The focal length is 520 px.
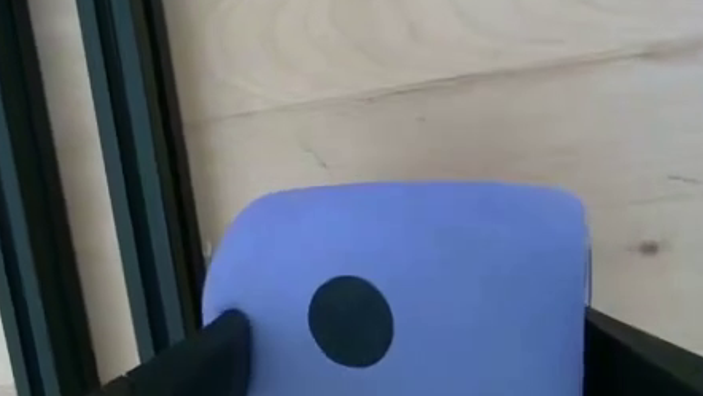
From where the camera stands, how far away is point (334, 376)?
94 mm

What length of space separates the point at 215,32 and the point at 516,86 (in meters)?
0.092

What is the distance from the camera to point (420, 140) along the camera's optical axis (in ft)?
0.505

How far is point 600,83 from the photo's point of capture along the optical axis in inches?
5.51

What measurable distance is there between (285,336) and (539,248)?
4.9 cm

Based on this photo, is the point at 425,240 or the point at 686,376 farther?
the point at 425,240

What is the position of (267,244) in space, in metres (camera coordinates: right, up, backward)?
(-0.016, -0.009, -0.099)

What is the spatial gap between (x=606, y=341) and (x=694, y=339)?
0.266 feet

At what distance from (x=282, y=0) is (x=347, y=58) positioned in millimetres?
26

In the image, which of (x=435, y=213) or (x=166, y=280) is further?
(x=166, y=280)

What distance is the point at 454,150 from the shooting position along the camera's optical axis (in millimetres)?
152

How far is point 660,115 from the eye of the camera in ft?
0.451

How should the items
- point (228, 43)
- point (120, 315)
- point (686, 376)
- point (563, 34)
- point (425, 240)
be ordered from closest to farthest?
point (686, 376) → point (425, 240) → point (563, 34) → point (228, 43) → point (120, 315)

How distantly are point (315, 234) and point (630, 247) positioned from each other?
0.324 feet

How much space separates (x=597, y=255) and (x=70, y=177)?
0.573 feet

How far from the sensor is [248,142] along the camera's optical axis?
0.167 m

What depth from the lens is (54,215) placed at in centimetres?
18.1

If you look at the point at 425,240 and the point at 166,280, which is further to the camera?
the point at 166,280

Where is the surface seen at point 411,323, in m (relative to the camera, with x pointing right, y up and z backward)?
(0.011, -0.022, -0.090)

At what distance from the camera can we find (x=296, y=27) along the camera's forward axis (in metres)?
0.158

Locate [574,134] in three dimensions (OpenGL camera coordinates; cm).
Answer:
(6.2, 1.7, -14.3)

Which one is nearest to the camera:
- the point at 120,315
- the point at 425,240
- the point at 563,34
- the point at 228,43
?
the point at 425,240

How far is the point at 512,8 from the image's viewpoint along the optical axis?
0.467 feet
